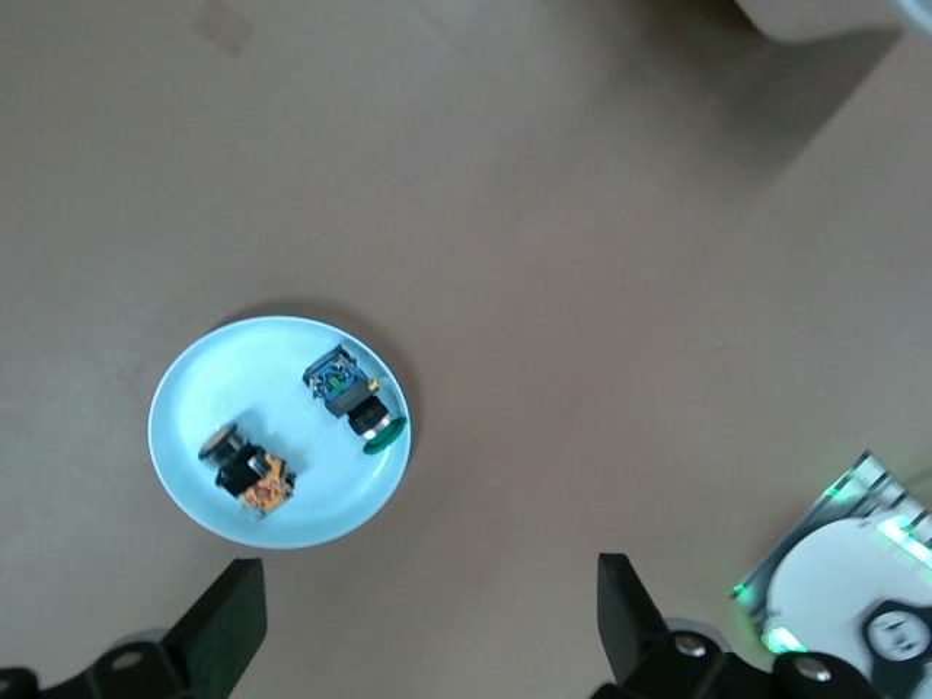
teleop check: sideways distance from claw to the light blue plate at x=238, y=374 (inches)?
Left by 6.3 in.
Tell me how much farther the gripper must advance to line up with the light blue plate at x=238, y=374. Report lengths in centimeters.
Roughly 25.2 cm.
